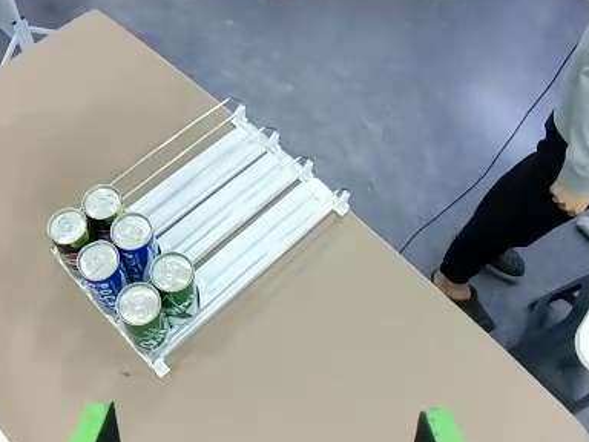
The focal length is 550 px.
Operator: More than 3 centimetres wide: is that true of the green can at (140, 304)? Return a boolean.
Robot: true
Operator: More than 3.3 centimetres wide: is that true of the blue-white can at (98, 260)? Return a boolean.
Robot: true
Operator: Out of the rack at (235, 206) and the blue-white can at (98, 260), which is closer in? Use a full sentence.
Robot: Of the rack at (235, 206) and the blue-white can at (98, 260), the lower depth value goes to the blue-white can.
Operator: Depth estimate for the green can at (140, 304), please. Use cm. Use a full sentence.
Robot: In this image, the depth of the green can at (140, 304) is roughly 61.5 centimetres.
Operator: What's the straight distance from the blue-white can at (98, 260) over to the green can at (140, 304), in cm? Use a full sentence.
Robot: The Euclidean distance from the blue-white can at (98, 260) to the green can at (140, 304) measures 7.6 centimetres.
